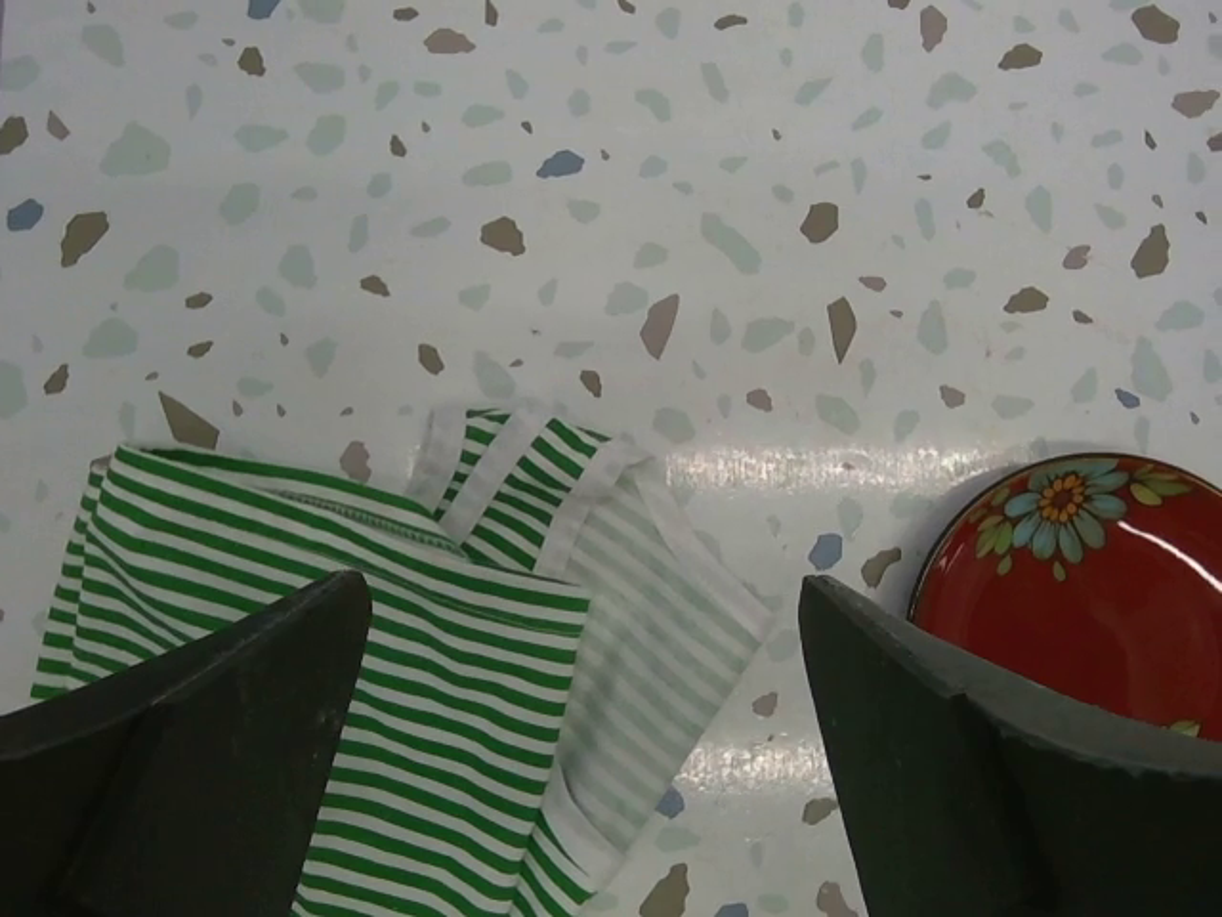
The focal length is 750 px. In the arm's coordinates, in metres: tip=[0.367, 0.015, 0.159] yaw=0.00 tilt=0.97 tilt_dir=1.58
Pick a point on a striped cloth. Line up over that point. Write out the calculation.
Striped cloth: at (188, 539)
Spot straight below the gripper: (601, 574)
Error right in the image ≈ -0.145 m
Error up in the image ≈ 0.011 m
Image right, in the arm's axes = (cos(yaw), sin(yaw)) = (cos(0.00), sin(0.00)) = (1.000, 0.000)
Image up, in the arm's axes = (-sin(yaw), cos(yaw)) = (0.000, 1.000)
Move = error right × image right + error up × image up = -0.145 × (1.000, 0.000) + 0.011 × (0.000, 1.000) = (-0.145, 0.011) m
New position = tip + move = (0.367, 0.015) + (-0.145, 0.011) = (0.222, 0.026) m
Distance to move = √((-0.145)² + 0.011²) = 0.145 m
Lined up to begin with (within 0.02 m)? 0.145 ≥ 0.02, so no
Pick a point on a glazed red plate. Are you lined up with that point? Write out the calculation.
Glazed red plate: at (1075, 577)
Spot straight below the gripper: (601, 574)
Error right in the image ≈ 0.186 m
Error up in the image ≈ -0.002 m
Image right, in the arm's axes = (cos(yaw), sin(yaw)) = (cos(0.00), sin(0.00)) = (1.000, 0.000)
Image up, in the arm's axes = (-sin(yaw), cos(yaw)) = (0.000, 1.000)
Move = error right × image right + error up × image up = 0.186 × (1.000, 0.000) + (-0.002) × (0.000, 1.000) = (0.186, -0.002) m
New position = tip + move = (0.367, 0.015) + (0.186, -0.002) = (0.553, 0.013) m
Distance to move = √(0.186² + (-0.002)²) = 0.186 m
Lined up (within 0.02 m)? 0.186 ≥ 0.02, so no
